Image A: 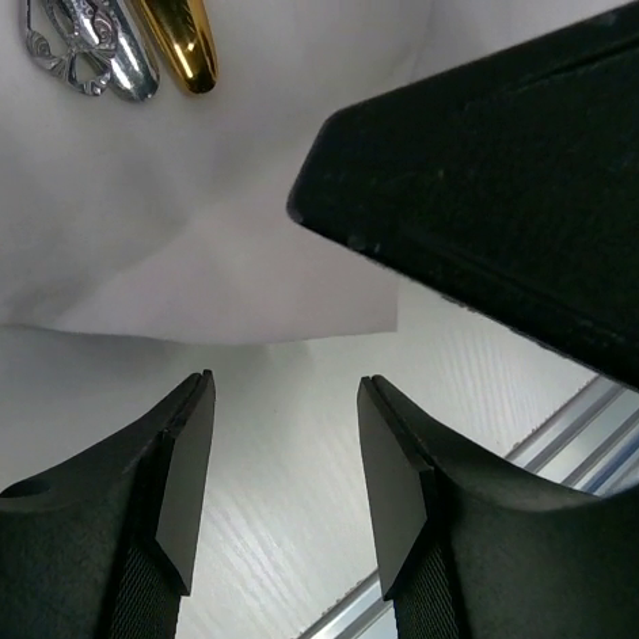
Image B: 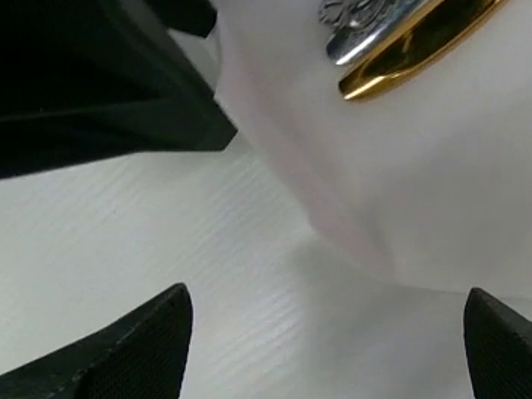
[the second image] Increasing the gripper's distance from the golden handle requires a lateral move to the left.
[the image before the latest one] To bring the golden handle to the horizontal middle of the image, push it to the right.
